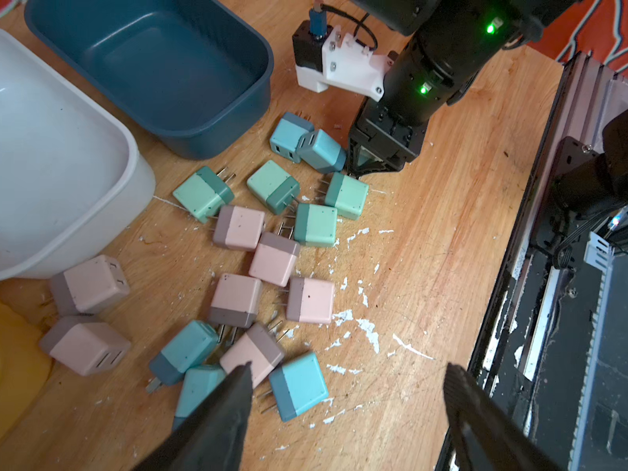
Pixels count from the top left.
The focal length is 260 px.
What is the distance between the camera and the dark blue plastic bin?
Around 35.2 cm.
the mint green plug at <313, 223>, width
Around 4.4 cm.
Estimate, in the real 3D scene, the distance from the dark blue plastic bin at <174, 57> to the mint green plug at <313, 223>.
Around 29.1 cm.
